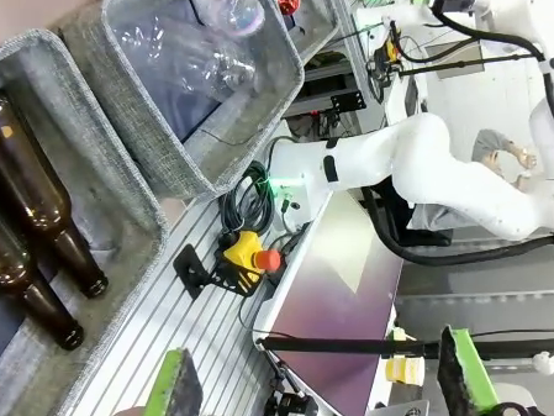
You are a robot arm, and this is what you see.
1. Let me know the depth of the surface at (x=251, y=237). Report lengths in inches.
Roughly 33.0 inches
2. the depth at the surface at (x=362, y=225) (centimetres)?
Roughly 127.8 centimetres
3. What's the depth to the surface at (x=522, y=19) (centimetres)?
Roughly 70.8 centimetres
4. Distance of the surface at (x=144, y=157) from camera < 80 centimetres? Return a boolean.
True
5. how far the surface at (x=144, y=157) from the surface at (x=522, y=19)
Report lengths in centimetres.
Roughly 72.8 centimetres
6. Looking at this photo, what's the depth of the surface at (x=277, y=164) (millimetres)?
Roughly 977 millimetres
